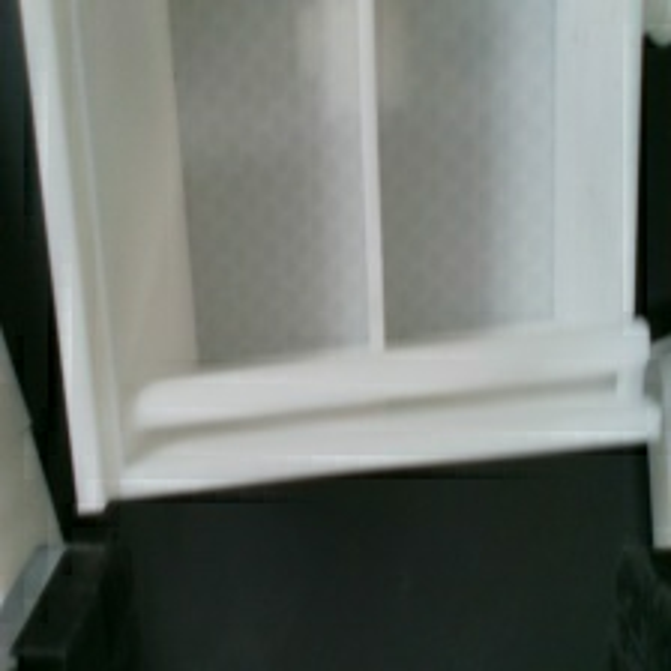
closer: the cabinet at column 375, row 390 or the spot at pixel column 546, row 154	the cabinet at column 375, row 390
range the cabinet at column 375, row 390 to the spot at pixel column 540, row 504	0.089 m
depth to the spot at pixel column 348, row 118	0.158 m
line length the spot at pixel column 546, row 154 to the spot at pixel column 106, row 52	0.133 m
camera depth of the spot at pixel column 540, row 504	0.172 m
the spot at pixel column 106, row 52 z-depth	0.120 m
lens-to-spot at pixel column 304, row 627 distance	0.182 m
